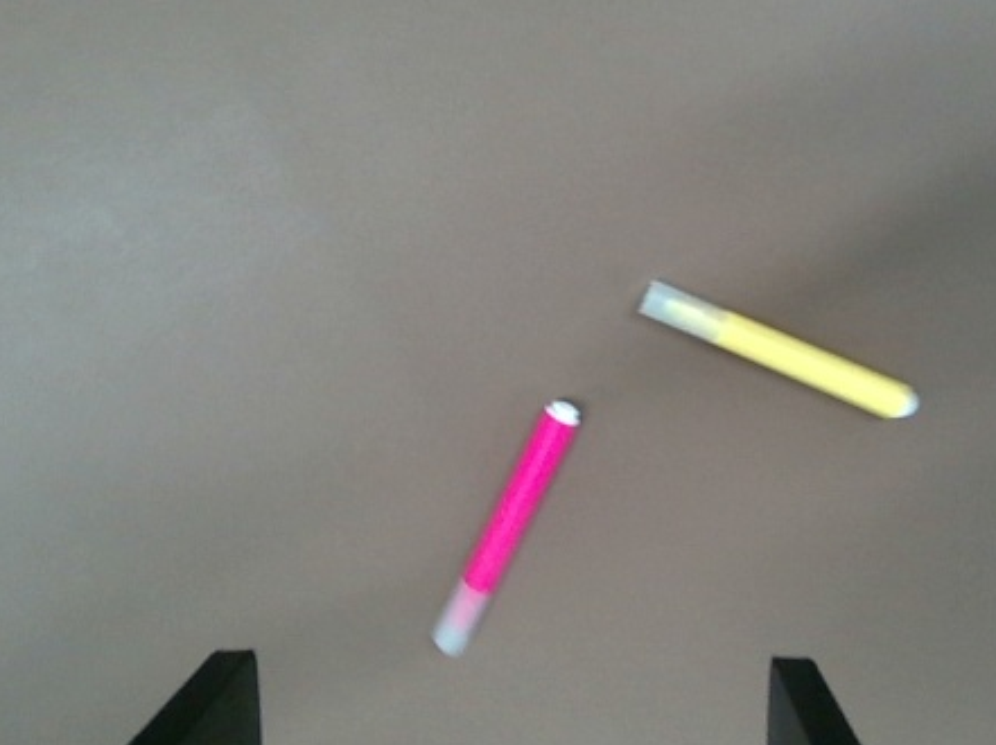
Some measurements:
In gripper-forward terms, how far away is the yellow pen at pixel (881, 396) from the tips?
~23.5cm
In this camera frame, is the yellow pen at pixel (881, 396) above or below where the gripper is pointing, i.e. should it move up or down?
up
The gripper needs to line up with the yellow pen at pixel (881, 396); what side-to-side move does that take?
right 15.1cm
Robot, how far forward along the tool axis is the magenta-pink pen at pixel (536, 468) from your fingertips?
~23.4cm
